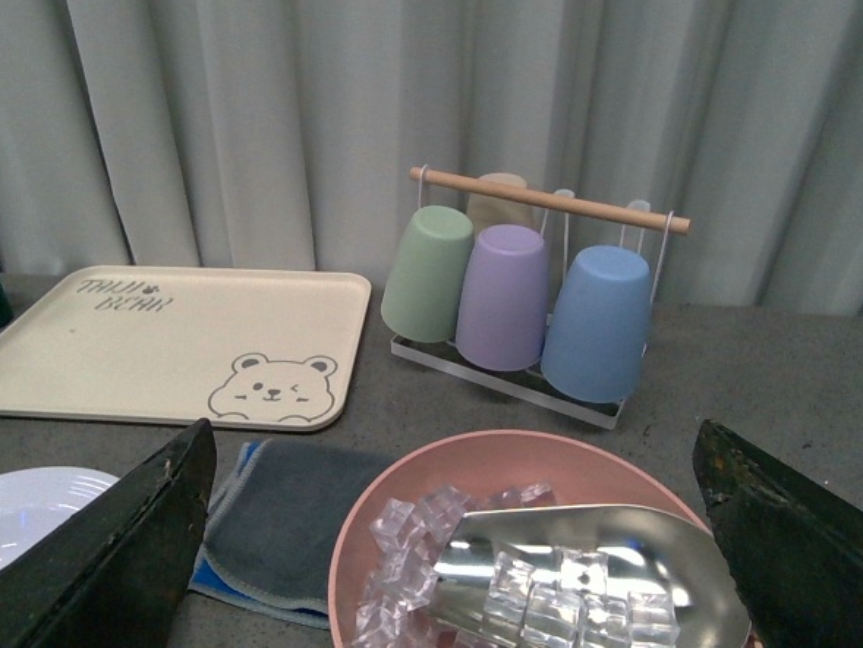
- Pushing it toward the image centre, which direction does the shiny metal scoop seen at 660,553 go: right or left?
Options: right | left
- left
- Of two statements, 'the shiny metal scoop seen at 660,553 is left of the centre' and 'the shiny metal scoop seen at 660,553 is right of the centre', which is false, the first or the second?
Options: the second | the first
- the first
